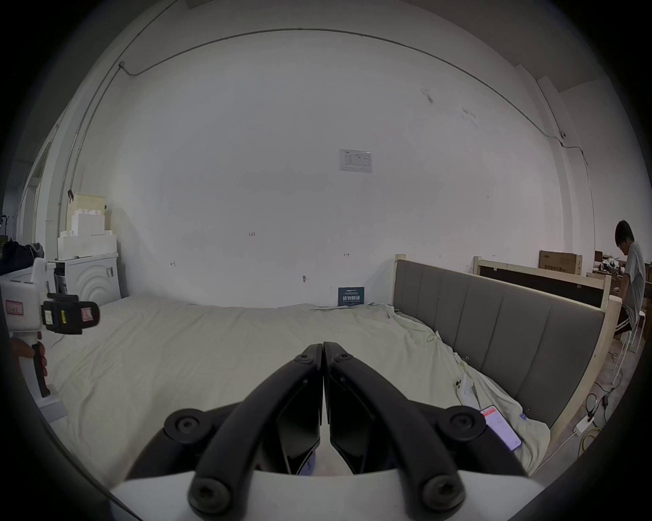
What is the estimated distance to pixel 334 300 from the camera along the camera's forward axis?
4.124 feet

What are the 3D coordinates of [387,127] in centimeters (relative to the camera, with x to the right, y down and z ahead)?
(45.7, -99.8, 117.5)

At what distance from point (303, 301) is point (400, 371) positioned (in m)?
0.819

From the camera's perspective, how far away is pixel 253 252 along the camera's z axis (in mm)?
1172

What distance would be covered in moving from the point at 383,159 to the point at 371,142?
0.498 ft

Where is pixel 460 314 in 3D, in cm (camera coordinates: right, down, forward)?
(47.3, 19.0, 56.1)

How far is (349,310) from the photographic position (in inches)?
44.13

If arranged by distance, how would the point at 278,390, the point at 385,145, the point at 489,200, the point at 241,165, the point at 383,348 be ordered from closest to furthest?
the point at 278,390, the point at 383,348, the point at 241,165, the point at 385,145, the point at 489,200

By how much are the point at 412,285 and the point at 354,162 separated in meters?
0.870

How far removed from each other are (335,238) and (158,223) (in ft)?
4.370

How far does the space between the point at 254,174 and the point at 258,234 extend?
1.324 feet

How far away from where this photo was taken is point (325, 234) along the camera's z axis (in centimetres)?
121.3

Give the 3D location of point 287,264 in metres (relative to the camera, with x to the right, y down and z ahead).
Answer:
(-0.249, 0.024, 1.203)

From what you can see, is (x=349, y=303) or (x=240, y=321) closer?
(x=240, y=321)

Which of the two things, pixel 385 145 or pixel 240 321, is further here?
pixel 385 145

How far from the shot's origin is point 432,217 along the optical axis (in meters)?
1.281

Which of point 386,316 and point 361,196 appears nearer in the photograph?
point 386,316

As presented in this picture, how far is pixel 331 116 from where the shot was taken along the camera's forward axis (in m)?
1.127

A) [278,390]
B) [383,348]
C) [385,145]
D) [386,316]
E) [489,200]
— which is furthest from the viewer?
[489,200]

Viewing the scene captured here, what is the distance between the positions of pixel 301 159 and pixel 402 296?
1.061 meters

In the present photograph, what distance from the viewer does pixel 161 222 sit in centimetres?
106.9

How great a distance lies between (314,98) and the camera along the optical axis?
1094mm

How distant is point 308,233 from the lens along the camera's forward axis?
1.200 m
